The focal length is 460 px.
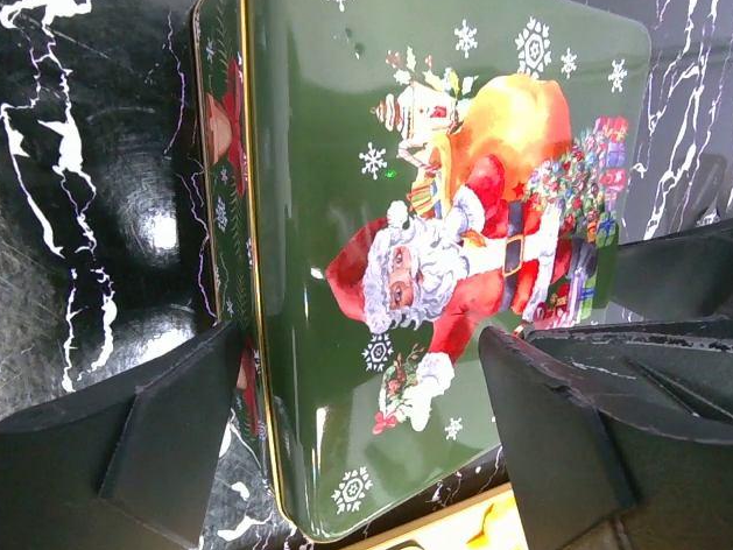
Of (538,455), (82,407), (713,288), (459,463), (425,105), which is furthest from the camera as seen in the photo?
(713,288)

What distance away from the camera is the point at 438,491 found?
0.914 feet

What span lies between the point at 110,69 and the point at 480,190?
11.9cm

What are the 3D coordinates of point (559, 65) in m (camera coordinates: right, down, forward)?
(0.066, -0.071, 0.154)

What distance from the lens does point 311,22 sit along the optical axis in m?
0.10

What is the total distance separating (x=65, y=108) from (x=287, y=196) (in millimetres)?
80

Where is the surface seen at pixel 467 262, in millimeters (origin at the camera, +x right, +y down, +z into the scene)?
(33, -4, 148)

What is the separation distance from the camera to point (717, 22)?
32.8 cm

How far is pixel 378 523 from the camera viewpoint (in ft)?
0.83

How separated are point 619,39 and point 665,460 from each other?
0.17 metres

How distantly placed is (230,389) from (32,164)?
87mm

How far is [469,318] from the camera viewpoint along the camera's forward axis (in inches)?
6.11

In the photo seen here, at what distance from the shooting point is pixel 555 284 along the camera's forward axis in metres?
0.18

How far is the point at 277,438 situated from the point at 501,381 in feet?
0.22

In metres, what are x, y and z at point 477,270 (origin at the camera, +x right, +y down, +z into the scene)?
(0.037, -0.001, 0.152)

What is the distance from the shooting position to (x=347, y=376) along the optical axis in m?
0.13

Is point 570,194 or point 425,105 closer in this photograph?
point 425,105

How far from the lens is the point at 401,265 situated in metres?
0.13

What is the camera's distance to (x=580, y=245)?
0.19m

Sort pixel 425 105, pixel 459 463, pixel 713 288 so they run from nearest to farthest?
1. pixel 425 105
2. pixel 459 463
3. pixel 713 288

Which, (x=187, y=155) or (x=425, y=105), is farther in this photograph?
(x=187, y=155)

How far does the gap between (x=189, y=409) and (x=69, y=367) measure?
75 mm

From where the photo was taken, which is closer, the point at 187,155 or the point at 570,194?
the point at 187,155
